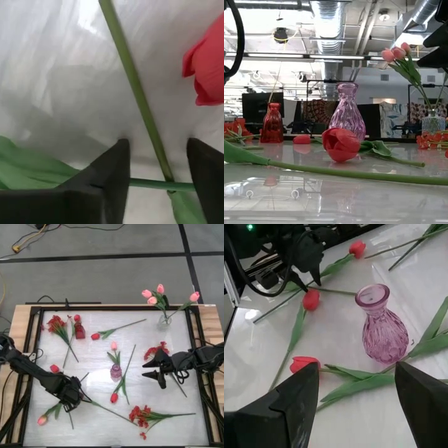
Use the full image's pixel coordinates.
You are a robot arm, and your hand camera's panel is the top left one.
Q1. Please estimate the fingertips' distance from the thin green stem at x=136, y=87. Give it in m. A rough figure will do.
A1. About 0.04 m from the thin green stem at x=136, y=87.

